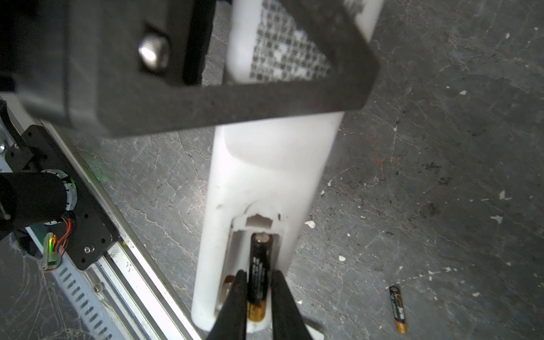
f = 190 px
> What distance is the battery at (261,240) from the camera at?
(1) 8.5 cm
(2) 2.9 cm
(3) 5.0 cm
1
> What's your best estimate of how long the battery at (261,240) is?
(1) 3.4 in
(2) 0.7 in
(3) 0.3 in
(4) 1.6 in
4
